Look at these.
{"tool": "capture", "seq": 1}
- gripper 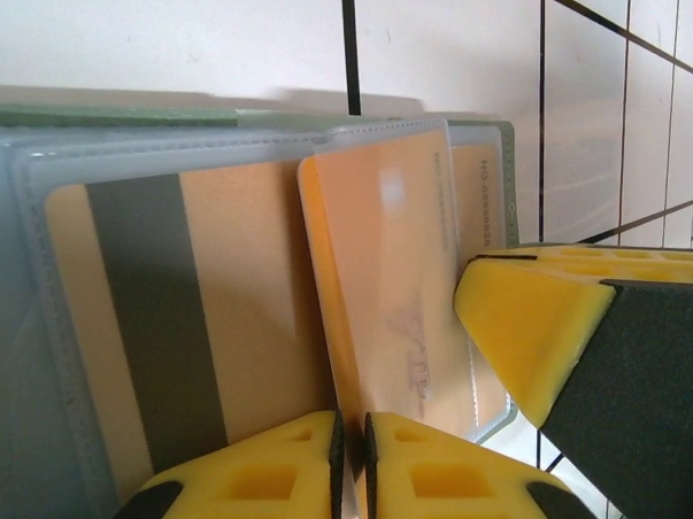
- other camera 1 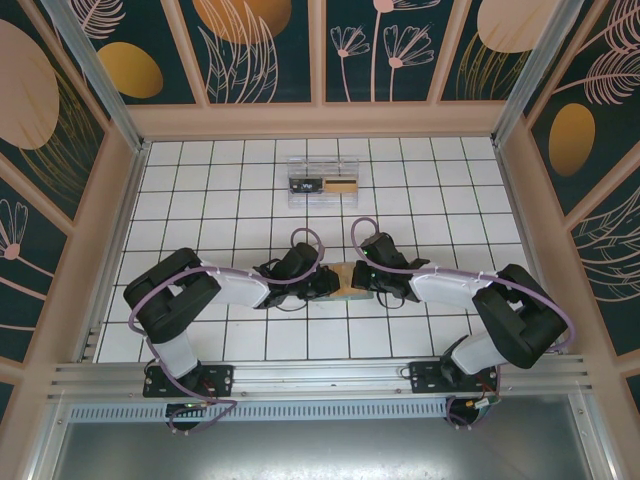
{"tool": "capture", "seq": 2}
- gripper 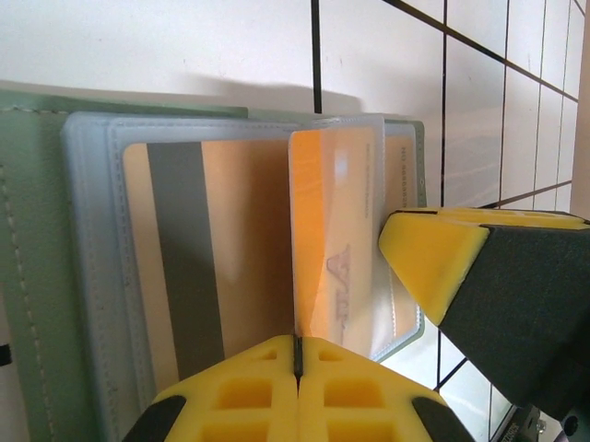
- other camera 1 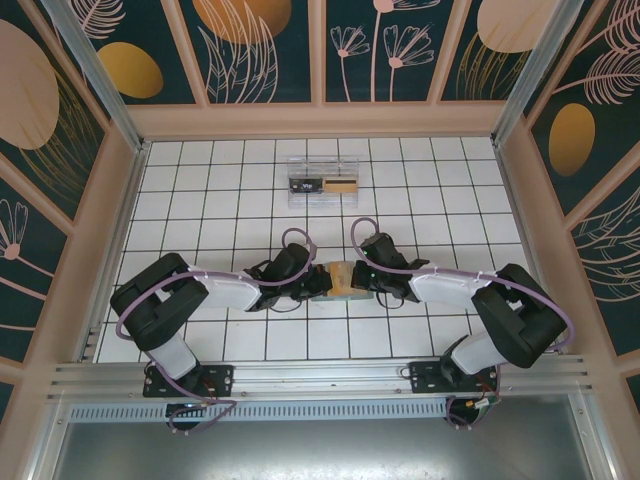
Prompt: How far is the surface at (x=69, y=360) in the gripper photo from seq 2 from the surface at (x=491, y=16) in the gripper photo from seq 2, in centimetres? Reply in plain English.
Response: The estimated distance from the surface at (x=491, y=16) in the gripper photo from seq 2 to the surface at (x=69, y=360) in the gripper photo from seq 2 is 28.0 cm.

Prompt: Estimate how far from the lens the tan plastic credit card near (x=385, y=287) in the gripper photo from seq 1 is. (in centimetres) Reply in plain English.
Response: The tan plastic credit card near (x=385, y=287) in the gripper photo from seq 1 is at a depth of 10.0 cm.

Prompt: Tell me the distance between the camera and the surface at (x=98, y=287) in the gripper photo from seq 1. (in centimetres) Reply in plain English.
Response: The surface at (x=98, y=287) in the gripper photo from seq 1 is at a depth of 6.3 cm.

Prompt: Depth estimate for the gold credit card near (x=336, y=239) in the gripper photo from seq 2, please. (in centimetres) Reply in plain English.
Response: The distance between the lens and the gold credit card near (x=336, y=239) in the gripper photo from seq 2 is 10.5 cm.

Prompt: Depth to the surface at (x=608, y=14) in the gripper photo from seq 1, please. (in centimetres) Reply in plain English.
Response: The range from the camera to the surface at (x=608, y=14) in the gripper photo from seq 1 is 21.0 cm.

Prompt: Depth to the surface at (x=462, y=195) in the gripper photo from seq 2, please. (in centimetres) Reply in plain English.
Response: From where the picture was taken, the surface at (x=462, y=195) in the gripper photo from seq 2 is about 21.7 cm away.

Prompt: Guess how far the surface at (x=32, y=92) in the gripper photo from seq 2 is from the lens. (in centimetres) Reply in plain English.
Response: The photo places the surface at (x=32, y=92) in the gripper photo from seq 2 at a depth of 6.9 cm.

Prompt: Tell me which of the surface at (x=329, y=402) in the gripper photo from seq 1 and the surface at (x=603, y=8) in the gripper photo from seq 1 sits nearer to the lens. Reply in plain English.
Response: Of the surface at (x=603, y=8) in the gripper photo from seq 1 and the surface at (x=329, y=402) in the gripper photo from seq 1, the one nearer the lens is the surface at (x=329, y=402) in the gripper photo from seq 1.

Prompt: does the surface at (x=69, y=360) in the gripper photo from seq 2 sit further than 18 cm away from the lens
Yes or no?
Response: No

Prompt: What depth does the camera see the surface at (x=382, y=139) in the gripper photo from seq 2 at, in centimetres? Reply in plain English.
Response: By my estimate, the surface at (x=382, y=139) in the gripper photo from seq 2 is 13.1 cm from the camera.

